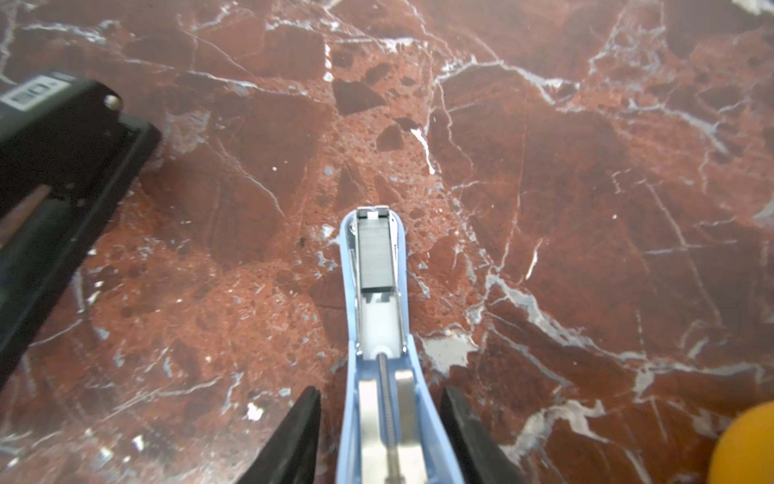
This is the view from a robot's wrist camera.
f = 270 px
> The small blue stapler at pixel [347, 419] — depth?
Roughly 3 inches
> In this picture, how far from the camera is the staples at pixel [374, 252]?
Roughly 4 inches
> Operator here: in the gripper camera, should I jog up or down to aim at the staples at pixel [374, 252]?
Up
